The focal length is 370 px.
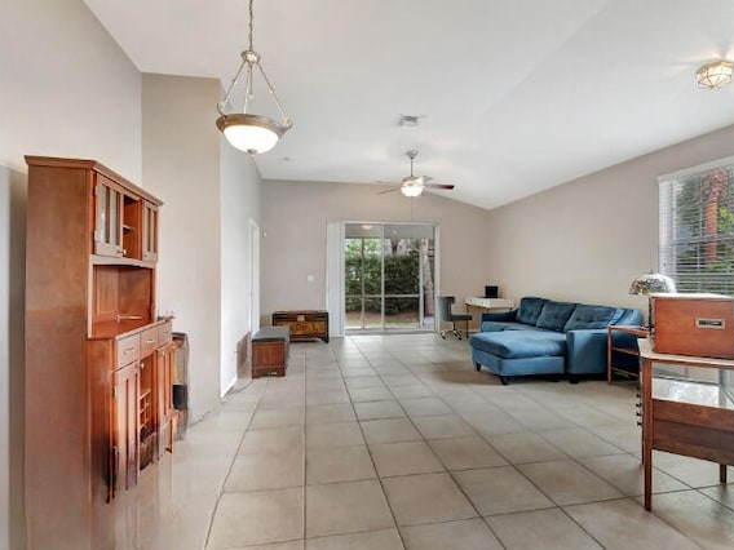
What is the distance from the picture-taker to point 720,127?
3869 millimetres

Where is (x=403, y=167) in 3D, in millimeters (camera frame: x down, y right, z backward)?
(-1921, 656, -6651)

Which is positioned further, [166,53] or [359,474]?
[166,53]

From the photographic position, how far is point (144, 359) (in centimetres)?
244

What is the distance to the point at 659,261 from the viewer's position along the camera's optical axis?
4.56 m

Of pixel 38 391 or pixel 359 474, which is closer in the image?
pixel 38 391

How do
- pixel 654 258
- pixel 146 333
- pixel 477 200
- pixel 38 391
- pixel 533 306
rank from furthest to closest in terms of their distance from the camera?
pixel 477 200 → pixel 533 306 → pixel 654 258 → pixel 146 333 → pixel 38 391

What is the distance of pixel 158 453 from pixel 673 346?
329 centimetres

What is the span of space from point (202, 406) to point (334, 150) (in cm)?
404

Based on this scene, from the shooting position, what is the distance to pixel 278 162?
6.46 m

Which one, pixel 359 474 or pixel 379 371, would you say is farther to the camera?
pixel 379 371

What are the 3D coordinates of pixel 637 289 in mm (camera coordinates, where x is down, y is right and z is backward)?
(147, 2697, -3708)

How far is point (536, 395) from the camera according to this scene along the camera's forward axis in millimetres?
4089

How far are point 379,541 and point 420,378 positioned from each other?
2950 millimetres

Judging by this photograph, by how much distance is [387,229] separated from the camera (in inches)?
325

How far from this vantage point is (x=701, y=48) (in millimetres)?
2835

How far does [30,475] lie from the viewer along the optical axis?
1793mm

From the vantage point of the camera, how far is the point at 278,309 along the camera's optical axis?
7681mm

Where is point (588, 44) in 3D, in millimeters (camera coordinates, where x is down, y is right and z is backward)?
(-1871, 1797, -3020)

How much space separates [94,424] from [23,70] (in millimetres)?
1826

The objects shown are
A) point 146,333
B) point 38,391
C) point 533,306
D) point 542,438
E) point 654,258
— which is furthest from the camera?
point 533,306

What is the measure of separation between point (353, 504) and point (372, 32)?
3.32 metres

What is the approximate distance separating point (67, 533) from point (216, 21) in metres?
3.26
